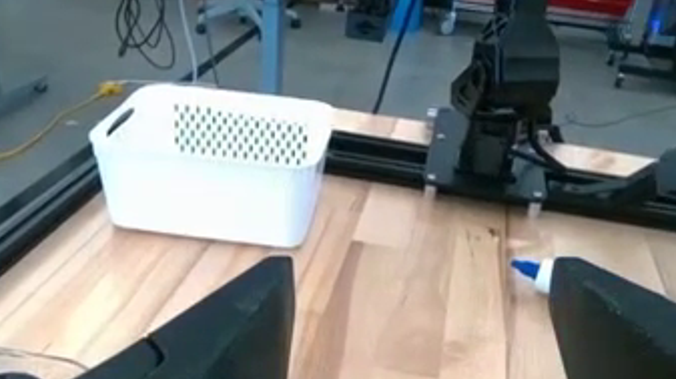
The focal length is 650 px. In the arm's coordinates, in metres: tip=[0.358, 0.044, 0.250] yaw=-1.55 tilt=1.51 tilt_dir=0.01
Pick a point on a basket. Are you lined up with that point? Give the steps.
Basket: at (217, 179)
Spot straight below the gripper: below the image
Error right in the image ≈ -0.118 m
Error up in the image ≈ 0.392 m
Image right, in the arm's axes = (cos(yaw), sin(yaw)) = (cos(-1.55), sin(-1.55)) = (0.021, -1.000)
Image up, in the arm's axes = (-sin(yaw), cos(yaw)) = (1.000, 0.021)
Move = error right × image right + error up × image up = -0.118 × (0.021, -1.000) + 0.392 × (1.000, 0.021) = (0.390, 0.126) m
Target = tip + move = (0.358, 0.044) + (0.390, 0.126) = (0.748, 0.170) m
Length of the move = √(0.390² + 0.126²) = 0.410 m
Lined up (within 0.02 m)? 0.410 ≥ 0.02, so no
